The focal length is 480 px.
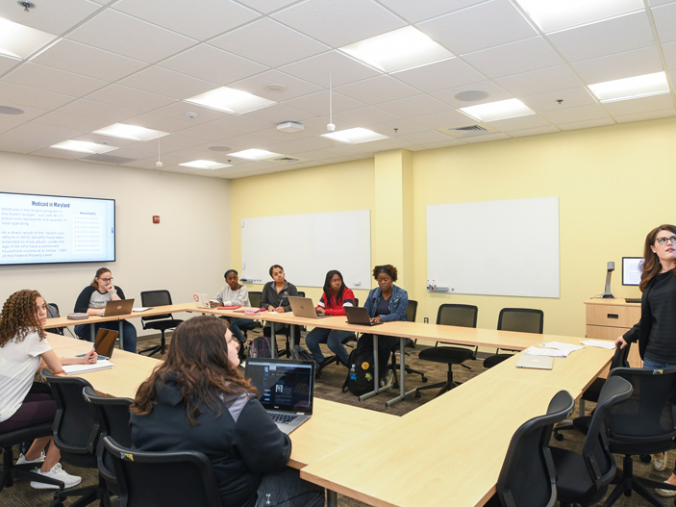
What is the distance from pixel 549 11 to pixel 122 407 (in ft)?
10.8

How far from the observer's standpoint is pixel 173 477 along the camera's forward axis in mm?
1579

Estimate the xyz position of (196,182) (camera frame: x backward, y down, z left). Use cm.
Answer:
(-941, -131, 260)

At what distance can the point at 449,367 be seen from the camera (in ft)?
16.2

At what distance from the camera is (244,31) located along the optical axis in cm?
332

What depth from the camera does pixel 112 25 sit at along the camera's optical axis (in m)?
3.28

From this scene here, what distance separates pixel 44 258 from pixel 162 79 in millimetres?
4592

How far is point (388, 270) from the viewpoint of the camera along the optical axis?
5127mm

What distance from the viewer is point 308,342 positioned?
19.4 ft

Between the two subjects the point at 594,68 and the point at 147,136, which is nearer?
the point at 594,68

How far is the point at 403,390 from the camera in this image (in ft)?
15.4

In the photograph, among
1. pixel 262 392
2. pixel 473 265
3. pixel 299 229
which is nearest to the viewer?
pixel 262 392

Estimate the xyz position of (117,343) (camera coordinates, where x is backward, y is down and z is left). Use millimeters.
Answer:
(-6446, 1171, 2789)

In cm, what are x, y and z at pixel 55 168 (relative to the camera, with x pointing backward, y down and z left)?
(-768, -124, 415)

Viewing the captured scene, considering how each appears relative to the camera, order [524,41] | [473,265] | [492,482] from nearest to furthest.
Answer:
[492,482]
[524,41]
[473,265]

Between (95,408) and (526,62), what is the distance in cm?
364

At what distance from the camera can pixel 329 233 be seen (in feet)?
26.9

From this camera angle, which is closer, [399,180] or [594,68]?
[594,68]

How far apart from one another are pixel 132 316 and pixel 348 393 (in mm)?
2917

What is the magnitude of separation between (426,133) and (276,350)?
3.43m

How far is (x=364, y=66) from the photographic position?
3870 millimetres

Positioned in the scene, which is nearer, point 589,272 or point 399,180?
point 589,272

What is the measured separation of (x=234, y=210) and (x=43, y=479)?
7140 millimetres
